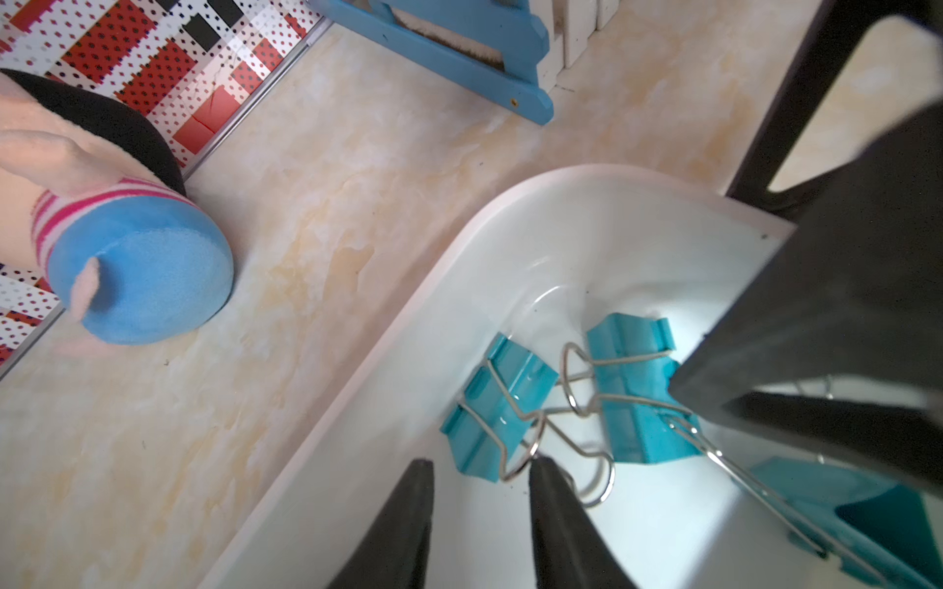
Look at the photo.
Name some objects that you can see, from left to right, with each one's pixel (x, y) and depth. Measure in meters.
- teal binder clip: [493, 414]; 0.141 m
- blue wooden frame: [522, 40]; 0.160 m
- teal binder clip: [628, 354]; 0.132 m

